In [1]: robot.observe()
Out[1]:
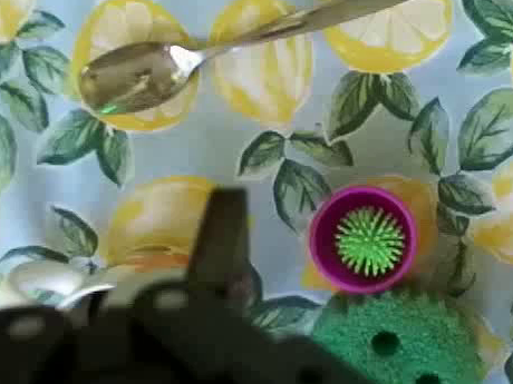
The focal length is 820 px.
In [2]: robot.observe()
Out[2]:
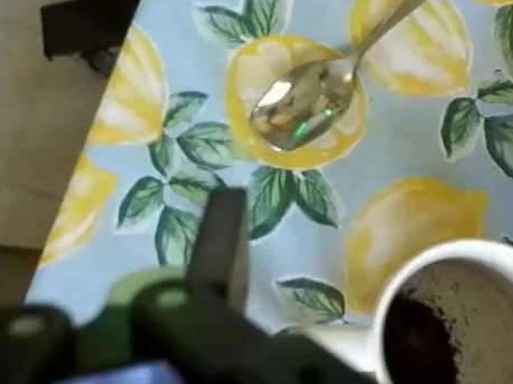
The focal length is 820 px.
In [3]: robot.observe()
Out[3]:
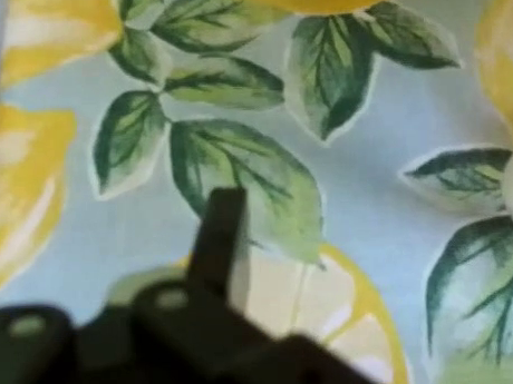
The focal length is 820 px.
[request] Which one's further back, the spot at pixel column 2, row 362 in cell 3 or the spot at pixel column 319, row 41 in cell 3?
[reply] spot at pixel column 319, row 41 in cell 3
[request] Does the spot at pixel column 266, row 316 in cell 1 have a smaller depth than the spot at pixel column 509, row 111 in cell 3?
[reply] Nope.
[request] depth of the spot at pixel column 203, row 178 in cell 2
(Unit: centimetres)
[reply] 43.8
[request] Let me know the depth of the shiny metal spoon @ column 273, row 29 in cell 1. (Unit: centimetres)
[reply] 47.2
